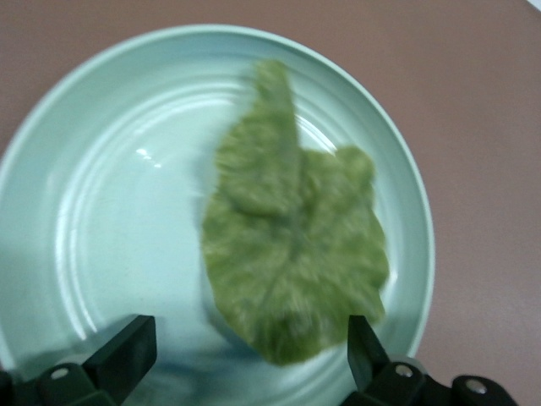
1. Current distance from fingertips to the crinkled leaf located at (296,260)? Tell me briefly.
My estimate: 4.2 centimeters.
